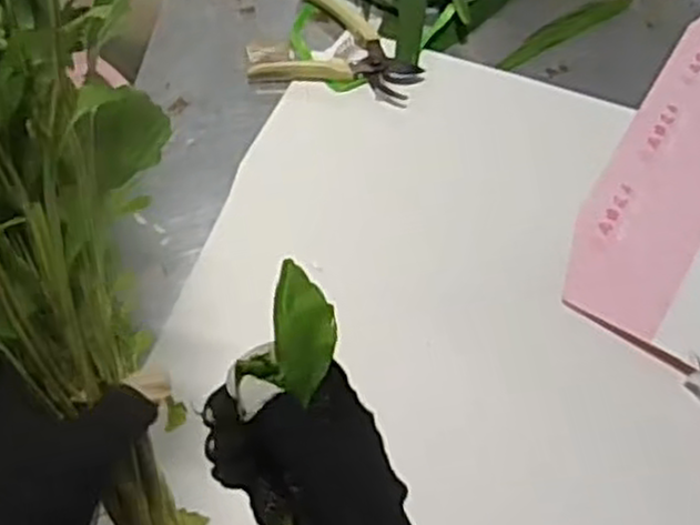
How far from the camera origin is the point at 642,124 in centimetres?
84.1

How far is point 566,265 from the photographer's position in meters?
0.76

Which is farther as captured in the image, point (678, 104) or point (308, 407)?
point (678, 104)

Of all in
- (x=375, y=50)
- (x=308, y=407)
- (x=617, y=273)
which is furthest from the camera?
(x=375, y=50)

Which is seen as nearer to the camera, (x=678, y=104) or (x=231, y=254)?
(x=231, y=254)

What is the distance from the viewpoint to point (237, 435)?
1.253 feet

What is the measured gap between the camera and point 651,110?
2.800 ft

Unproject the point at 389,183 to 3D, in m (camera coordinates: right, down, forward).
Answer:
(0.034, -0.076, 0.793)

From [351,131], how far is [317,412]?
46.1 centimetres

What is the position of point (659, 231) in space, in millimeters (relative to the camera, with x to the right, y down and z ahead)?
(267, -30, 781)

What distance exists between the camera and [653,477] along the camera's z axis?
703 mm

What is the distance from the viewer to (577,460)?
716 millimetres

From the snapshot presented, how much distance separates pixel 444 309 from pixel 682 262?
211 mm

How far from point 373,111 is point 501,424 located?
1.034 ft

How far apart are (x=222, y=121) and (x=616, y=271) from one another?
1.265 ft

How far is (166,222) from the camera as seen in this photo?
0.74m

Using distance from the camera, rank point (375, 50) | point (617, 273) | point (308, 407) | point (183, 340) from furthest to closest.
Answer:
point (375, 50), point (617, 273), point (183, 340), point (308, 407)

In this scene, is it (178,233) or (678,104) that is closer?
(178,233)

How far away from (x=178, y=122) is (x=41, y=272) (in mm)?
486

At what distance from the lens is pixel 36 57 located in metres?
0.31

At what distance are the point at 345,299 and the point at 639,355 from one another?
0.24m

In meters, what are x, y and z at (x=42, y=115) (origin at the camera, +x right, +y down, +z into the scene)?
(-0.123, -0.059, 0.314)

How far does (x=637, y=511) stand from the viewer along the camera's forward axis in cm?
69.7
